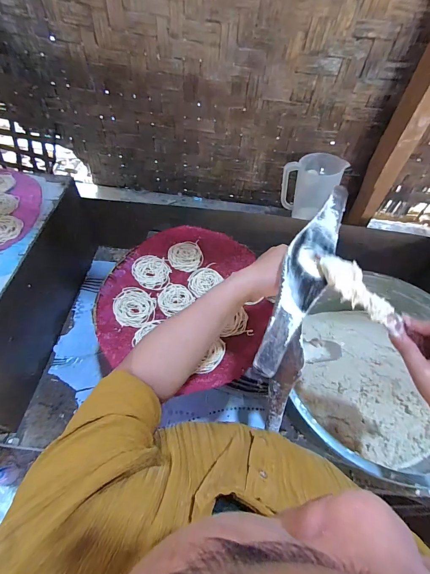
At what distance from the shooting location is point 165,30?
1.981 ft

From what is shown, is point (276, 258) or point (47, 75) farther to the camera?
point (47, 75)

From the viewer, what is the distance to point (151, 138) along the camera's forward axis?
2.665 ft

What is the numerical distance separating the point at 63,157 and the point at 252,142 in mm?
670

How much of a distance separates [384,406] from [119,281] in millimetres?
584

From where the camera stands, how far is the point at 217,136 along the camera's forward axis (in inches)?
30.62

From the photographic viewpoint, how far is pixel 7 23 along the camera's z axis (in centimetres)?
64.9

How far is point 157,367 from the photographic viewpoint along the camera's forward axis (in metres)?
0.365

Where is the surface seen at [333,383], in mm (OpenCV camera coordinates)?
(250, 203, 639)

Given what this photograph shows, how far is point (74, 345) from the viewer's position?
28.91 inches

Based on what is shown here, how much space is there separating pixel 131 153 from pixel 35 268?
447 mm

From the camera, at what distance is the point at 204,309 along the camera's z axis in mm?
380

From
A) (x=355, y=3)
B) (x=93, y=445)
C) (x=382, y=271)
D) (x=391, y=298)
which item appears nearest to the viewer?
(x=93, y=445)

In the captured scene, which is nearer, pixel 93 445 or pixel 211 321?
pixel 93 445

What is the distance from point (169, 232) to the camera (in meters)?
0.669

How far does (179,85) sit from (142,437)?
27.98 inches

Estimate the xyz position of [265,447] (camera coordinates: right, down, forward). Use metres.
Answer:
(0.060, 0.190, 0.359)

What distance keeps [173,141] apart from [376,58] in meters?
0.480

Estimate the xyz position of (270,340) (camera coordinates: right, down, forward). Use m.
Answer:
(0.053, 0.051, 0.290)

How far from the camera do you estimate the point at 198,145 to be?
0.804 m

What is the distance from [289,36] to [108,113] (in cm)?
45.3

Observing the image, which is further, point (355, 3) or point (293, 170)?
point (293, 170)

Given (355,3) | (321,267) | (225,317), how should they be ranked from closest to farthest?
(321,267) → (225,317) → (355,3)
